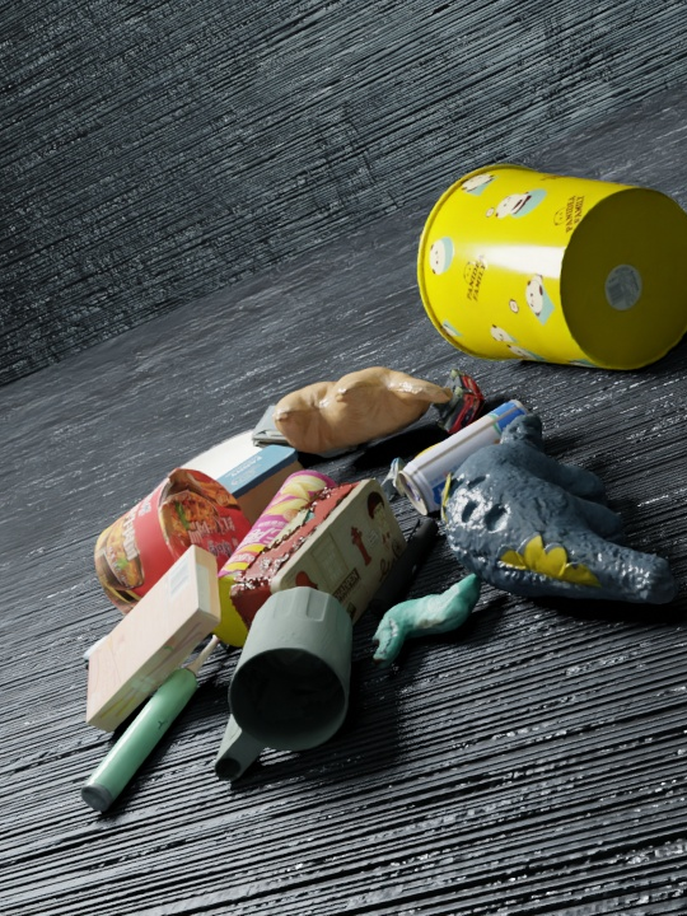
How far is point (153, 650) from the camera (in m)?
0.984
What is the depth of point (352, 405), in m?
1.254
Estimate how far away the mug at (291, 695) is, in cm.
86.3
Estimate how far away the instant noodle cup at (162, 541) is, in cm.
114.9
